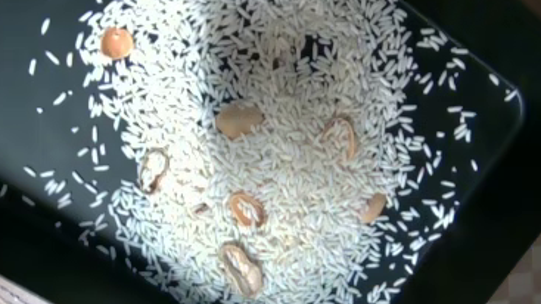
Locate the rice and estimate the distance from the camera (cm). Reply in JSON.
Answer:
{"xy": [254, 152], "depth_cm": 21.0}

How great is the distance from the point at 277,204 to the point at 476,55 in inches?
4.28

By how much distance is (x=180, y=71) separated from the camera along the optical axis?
0.666ft

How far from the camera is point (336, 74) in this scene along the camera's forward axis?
0.694 ft

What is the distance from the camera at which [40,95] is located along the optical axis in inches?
7.79

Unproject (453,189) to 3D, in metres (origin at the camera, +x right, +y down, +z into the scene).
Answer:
(0.085, 0.018, 0.227)

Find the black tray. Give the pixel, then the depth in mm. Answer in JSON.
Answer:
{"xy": [534, 226], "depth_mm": 200}

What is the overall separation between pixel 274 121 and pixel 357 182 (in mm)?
47

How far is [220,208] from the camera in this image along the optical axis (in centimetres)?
21.1

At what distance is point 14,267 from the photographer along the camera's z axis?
0.173m

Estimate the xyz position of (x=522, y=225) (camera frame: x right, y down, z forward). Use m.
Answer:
(0.106, 0.031, 0.205)

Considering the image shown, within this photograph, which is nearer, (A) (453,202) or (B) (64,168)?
(B) (64,168)

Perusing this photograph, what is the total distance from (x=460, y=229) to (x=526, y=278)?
0.047 m

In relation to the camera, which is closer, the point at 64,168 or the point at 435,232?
the point at 64,168

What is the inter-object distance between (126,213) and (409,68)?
139 millimetres

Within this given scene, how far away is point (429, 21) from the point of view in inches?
8.43

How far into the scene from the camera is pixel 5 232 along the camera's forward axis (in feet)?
0.625

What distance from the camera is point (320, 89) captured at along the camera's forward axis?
211 mm
